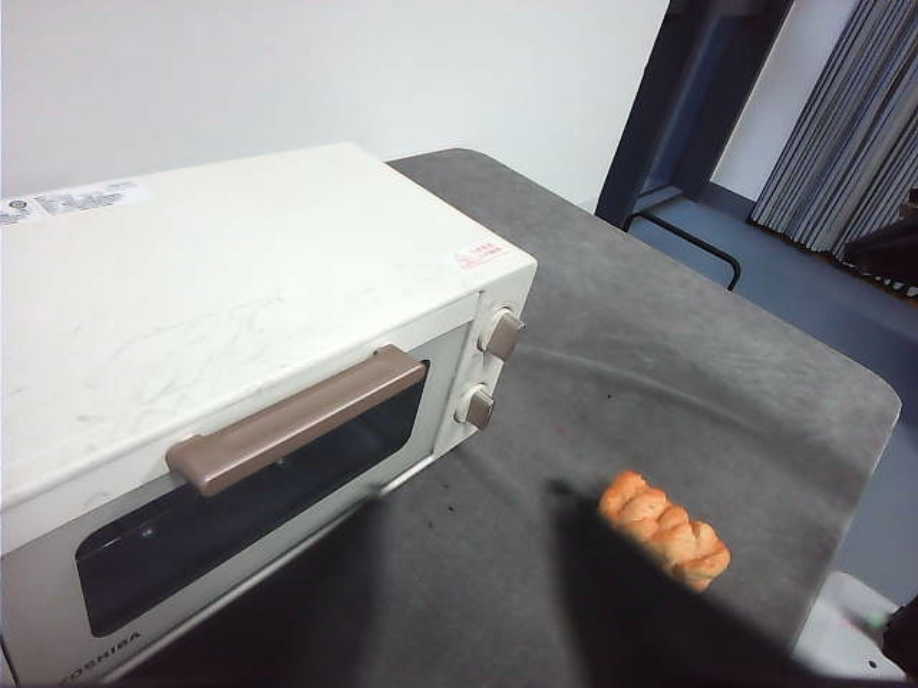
[request] Sweeping your eyes across from the left edge, would the bread @ 663,531 be seen before or after the midpoint?
[reply] After.
[request] From the camera's angle, does the oven @ 245,301 head right if it's pushed away from the bread @ 663,531?
[reply] No.
[request] Which of the oven @ 245,301 or the bread @ 663,531 could the wrist camera touch with a shorter straight move?
[reply] The oven.
[request] Suppose a haze effect is added that grows stronger toward the top of the picture; which of the bread @ 663,531 or the oven @ 245,301 looks hazier?
[reply] The oven.
[request] After rotating the image 180 degrees, would the oven @ 245,301 be shown lower than the bread @ 663,531?
[reply] Yes.
